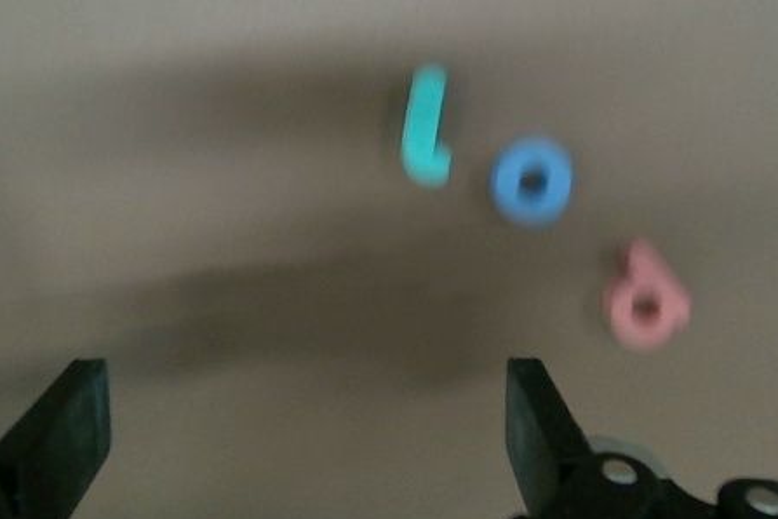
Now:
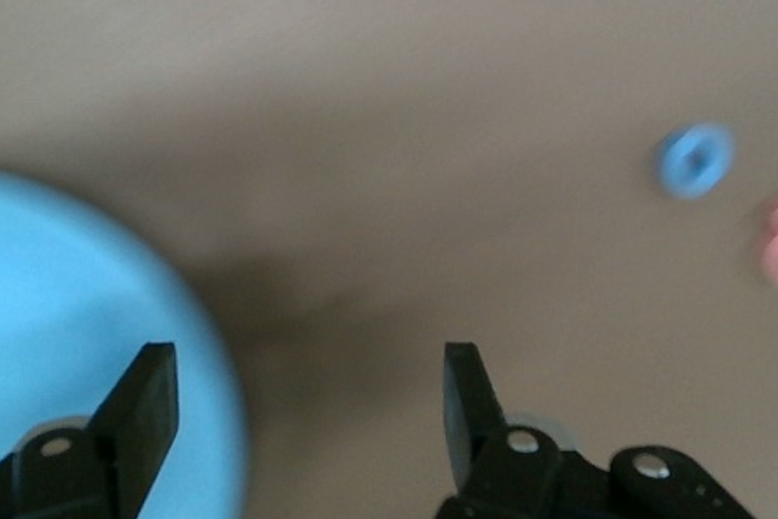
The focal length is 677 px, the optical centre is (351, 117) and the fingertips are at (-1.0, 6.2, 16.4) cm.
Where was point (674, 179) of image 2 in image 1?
[508, 200]
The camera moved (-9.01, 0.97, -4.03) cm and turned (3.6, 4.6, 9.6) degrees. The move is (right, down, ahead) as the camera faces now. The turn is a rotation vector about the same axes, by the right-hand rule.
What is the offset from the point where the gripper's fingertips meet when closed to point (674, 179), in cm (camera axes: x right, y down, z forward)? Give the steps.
Same point in image 1: (508, 200)
Lens distortion: small
With the camera's turn undone = (508, 200) rotated by (-3.6, -4.6, -9.6) degrees = (468, 219)
Disparity in x = 468 − 674 = -206 px
Pixels from centre = 468 − 351 = 117 px
Depth = (focal length × move right − pixels from centre × move ahead) / disparity = (677 × (-9.01) − 117 × (-4.03)) / (-206) = (-6099.77 − (-471.51)) / (-206) = -5628.26 / (-206) = 27.3 cm
Right of the camera = (x − centre x) × depth / focal length = (674 − 351) × 27.3 / 677 = 13.0 cm
Down from the camera = (y − centre y) × depth / focal length = (179 − 117) × 27.3 / 677 = 2.5 cm
From the fingertips = (right, down, depth) − fingertips = (13.0, 2.5, 27.3) − (-1.0, 6.2, 16.4) = (14.0, -3.7, 10.9) cm
Between the fingers? no
